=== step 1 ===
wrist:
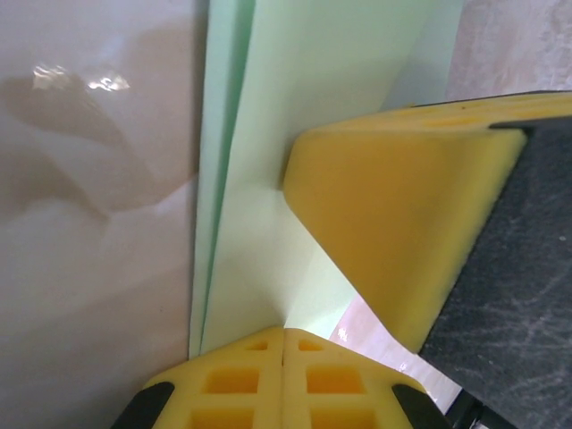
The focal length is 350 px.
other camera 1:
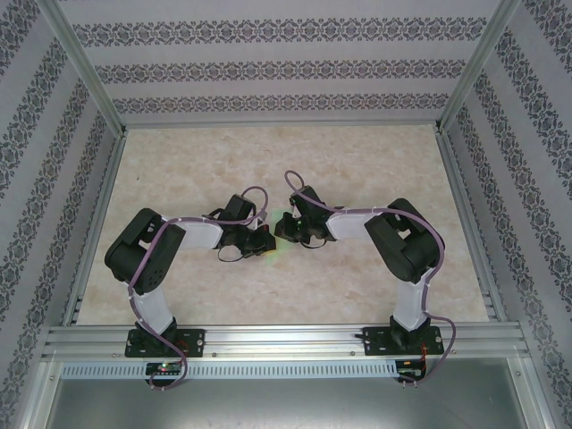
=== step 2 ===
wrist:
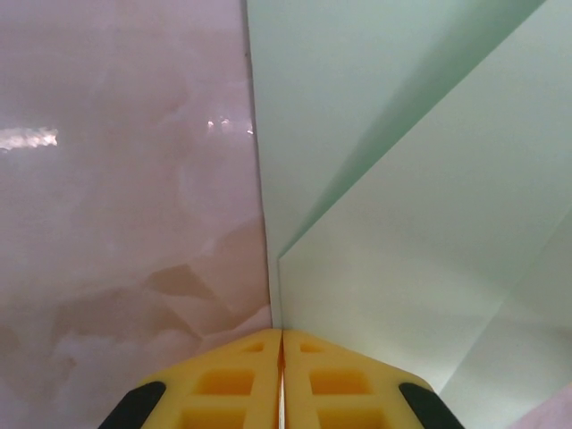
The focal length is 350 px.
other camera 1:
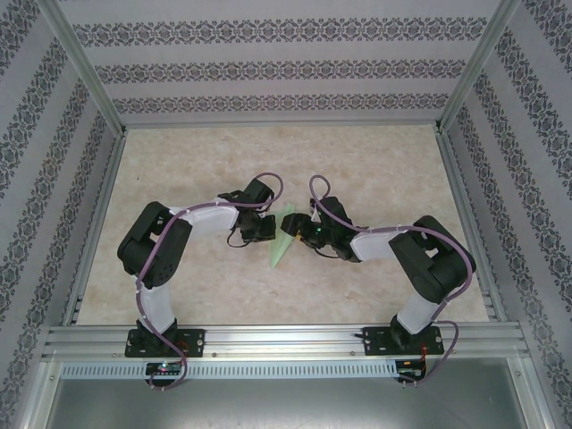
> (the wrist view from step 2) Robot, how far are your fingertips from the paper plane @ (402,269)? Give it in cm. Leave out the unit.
4.0
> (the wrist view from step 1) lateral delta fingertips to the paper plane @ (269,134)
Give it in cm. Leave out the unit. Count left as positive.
0.3
